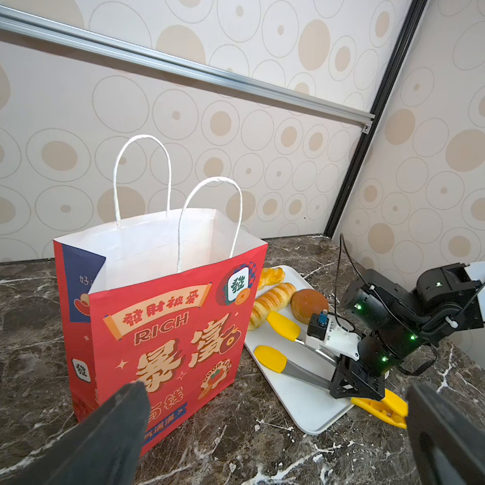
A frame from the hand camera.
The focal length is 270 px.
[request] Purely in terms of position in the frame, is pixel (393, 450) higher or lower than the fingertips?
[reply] lower
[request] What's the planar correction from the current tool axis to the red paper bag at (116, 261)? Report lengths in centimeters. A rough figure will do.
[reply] 20 centimetres to the left; 8 centimetres down
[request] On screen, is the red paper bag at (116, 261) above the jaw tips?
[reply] yes
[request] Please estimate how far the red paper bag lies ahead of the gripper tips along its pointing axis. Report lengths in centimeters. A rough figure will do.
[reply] 22 centimetres
